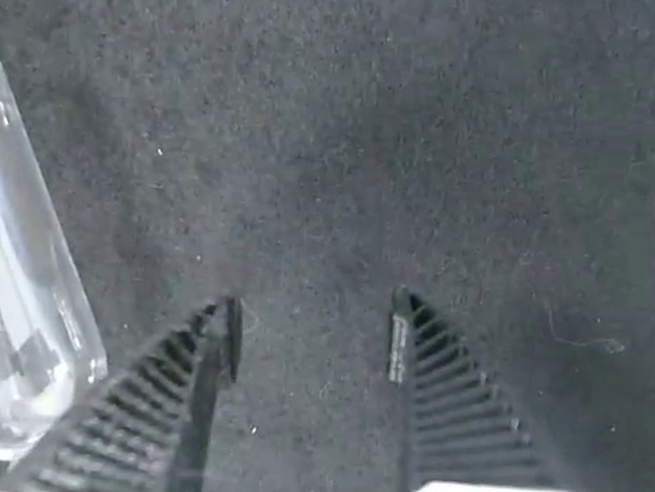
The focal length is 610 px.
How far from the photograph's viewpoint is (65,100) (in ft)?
0.531

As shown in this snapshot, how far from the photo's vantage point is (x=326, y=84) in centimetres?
16.3

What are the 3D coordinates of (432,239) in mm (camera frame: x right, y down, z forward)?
(28, -2, 168)

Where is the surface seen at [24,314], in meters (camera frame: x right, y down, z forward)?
(-0.073, 0.017, 0.145)

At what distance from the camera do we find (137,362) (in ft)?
0.349

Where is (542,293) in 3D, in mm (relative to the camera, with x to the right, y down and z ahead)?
(58, 13, 170)

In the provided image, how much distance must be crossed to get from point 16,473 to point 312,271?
0.097 m

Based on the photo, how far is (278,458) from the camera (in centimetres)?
17.3

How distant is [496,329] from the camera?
0.560 feet

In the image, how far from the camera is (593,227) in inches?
6.65

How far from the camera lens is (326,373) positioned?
0.560 ft

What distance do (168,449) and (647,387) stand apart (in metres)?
0.139

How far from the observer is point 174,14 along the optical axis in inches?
6.33

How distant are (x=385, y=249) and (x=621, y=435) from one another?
8.3 centimetres

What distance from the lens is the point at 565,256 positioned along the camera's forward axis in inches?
6.67

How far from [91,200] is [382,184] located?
8.0 centimetres

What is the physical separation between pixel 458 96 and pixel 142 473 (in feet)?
0.403

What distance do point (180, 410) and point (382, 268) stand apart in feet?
0.271
